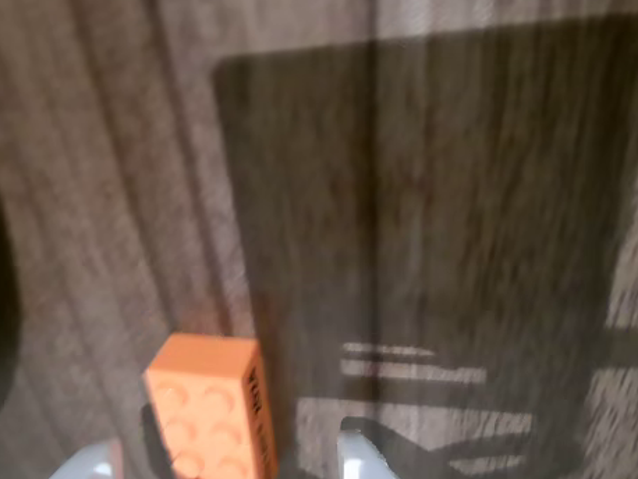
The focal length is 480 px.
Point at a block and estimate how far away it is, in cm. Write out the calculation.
Pixel: (213, 421)
Endpoints: (161, 431), (270, 416)
Size in pixels = sqrt((270 - 161)^2 + (431 - 416)^2) = 110 px
Physical size ≈ 2.1 cm
Depth = focal length * physical size / size in pixels = 480 * 2.1 / 110 = 9.2 cm
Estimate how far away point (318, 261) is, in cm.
8.0
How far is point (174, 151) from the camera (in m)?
0.08
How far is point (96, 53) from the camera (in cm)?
7.4
